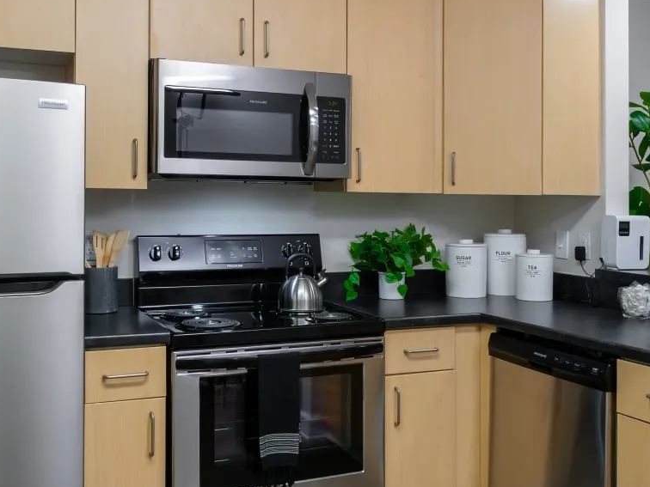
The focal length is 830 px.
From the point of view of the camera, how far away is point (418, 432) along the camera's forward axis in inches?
114

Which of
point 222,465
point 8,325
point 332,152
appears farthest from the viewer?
point 332,152

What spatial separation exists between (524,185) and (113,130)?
156cm

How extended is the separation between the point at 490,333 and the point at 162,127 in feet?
4.41

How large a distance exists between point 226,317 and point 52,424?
2.69 feet

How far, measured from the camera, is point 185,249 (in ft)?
10.2

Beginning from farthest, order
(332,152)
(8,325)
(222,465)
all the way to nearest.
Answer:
(332,152)
(222,465)
(8,325)

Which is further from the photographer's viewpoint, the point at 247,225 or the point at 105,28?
the point at 247,225

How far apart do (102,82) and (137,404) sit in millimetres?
1055

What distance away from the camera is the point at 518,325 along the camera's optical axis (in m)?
2.79

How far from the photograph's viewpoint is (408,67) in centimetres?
326

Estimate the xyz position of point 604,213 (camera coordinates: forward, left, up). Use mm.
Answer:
(3348, -1117, 115)

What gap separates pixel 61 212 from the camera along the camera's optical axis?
2.27m

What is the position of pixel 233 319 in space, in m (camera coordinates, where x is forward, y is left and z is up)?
(2.88, 0.32, -0.27)

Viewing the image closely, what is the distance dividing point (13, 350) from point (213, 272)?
41.7 inches

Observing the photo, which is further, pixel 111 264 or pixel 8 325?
pixel 111 264

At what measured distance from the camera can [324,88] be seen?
305 cm

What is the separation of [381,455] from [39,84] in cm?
159

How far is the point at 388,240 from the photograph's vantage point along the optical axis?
10.9 feet

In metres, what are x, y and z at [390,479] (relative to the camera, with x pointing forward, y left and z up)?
(2.84, -0.23, -0.82)

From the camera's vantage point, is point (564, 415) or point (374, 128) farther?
point (374, 128)

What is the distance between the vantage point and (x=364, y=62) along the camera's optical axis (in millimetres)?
3179

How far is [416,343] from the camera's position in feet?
9.46
